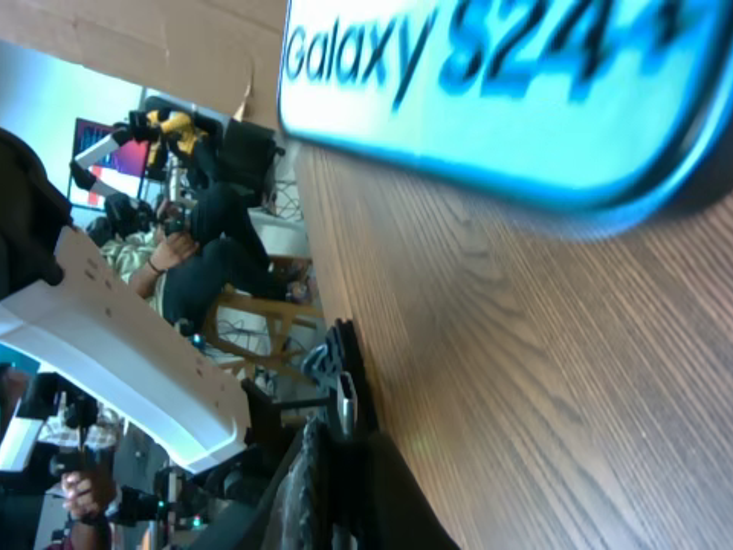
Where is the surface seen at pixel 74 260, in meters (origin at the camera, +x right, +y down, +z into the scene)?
(-0.164, -0.008, 0.273)

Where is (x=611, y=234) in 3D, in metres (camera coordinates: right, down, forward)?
(0.145, -0.024, 0.293)

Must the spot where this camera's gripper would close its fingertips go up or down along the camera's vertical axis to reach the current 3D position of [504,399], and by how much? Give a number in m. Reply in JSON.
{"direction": "down", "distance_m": 0.052}

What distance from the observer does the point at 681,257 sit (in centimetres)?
25.5

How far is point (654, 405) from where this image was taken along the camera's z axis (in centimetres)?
25.4

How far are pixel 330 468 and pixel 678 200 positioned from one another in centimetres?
26.0

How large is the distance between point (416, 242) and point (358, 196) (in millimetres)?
159

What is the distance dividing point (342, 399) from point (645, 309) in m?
0.29

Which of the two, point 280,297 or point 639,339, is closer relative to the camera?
point 639,339

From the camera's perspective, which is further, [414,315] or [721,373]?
[414,315]

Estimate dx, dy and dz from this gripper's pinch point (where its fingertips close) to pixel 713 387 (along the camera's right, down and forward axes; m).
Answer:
(0.164, 0.018, 0.137)

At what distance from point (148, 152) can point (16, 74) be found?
1.36 metres

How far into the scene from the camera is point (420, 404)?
42.5 cm

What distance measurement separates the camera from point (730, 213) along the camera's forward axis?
0.24 meters

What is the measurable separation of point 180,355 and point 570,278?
0.27 meters

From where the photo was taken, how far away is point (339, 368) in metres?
0.52

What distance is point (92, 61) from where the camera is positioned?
675 millimetres

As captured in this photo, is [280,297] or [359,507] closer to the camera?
[359,507]

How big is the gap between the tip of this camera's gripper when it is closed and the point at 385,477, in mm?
23

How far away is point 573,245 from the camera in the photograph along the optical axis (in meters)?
0.32

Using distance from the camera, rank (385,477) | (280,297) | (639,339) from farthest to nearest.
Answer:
(280,297) → (639,339) → (385,477)

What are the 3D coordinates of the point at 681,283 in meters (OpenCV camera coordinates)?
(0.161, 0.004, 0.253)

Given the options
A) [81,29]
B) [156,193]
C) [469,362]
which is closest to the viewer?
[469,362]

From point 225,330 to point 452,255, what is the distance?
196.9 centimetres

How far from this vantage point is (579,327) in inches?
11.84

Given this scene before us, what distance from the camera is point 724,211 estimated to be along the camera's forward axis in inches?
9.48

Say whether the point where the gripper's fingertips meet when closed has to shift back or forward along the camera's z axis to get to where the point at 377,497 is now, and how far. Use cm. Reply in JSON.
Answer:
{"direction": "back", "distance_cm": 2.7}
